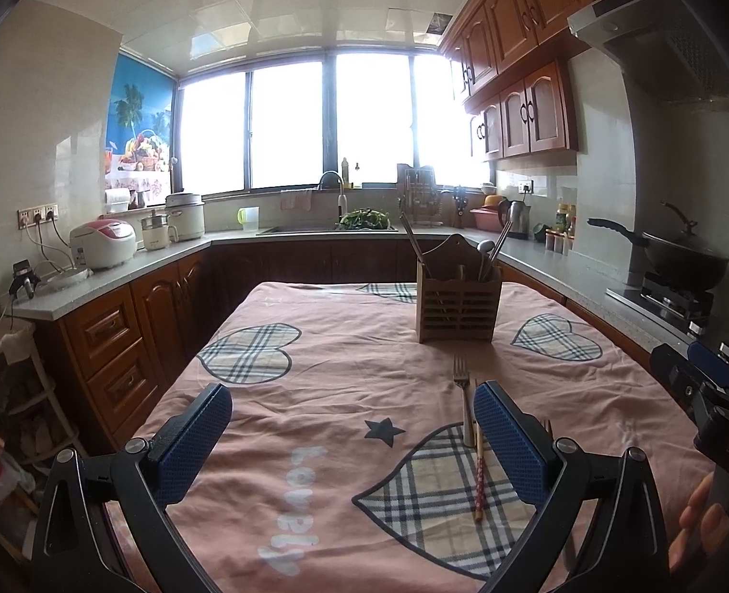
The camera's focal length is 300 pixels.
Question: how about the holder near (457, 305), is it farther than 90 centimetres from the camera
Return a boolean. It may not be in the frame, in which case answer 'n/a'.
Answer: false

